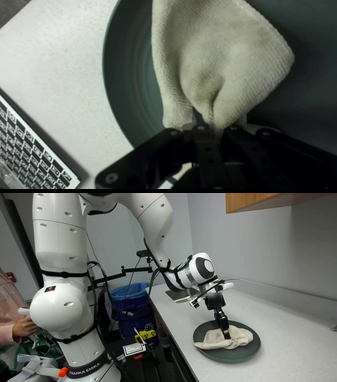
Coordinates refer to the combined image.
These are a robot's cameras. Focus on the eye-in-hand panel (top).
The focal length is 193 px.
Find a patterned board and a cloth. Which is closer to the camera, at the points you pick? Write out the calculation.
Patterned board: pixel (31, 152), depth ~ 46.2 cm
Cloth: pixel (226, 55), depth ~ 14.9 cm
Comparison: 14.9 < 46.2
Answer: cloth
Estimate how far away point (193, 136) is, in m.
0.12
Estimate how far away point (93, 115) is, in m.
0.31
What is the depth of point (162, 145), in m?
0.11
